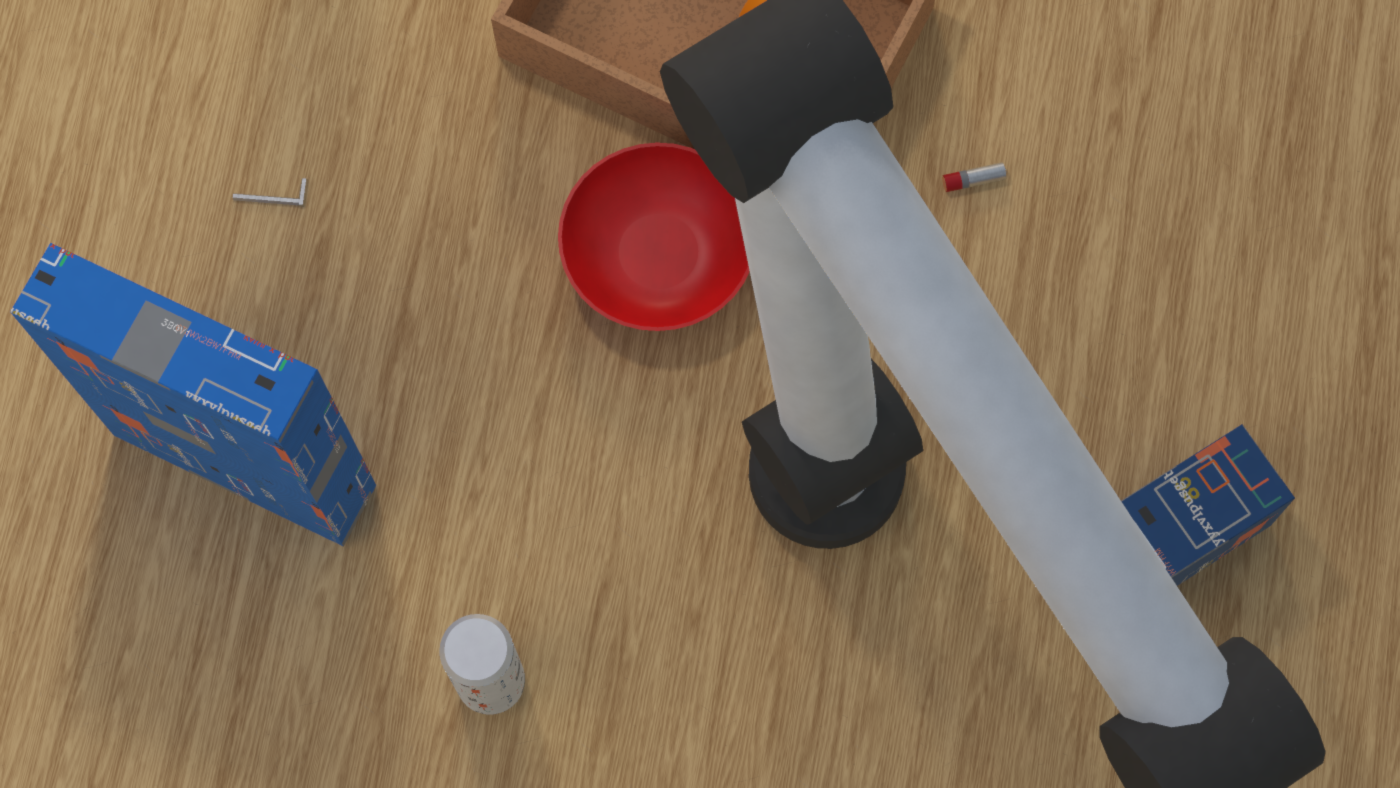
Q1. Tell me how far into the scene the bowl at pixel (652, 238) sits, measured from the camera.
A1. Roughly 7.0 feet.

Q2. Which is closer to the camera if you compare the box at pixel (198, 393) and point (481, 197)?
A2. The box at pixel (198, 393).

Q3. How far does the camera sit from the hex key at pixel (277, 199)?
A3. Roughly 7.0 feet.

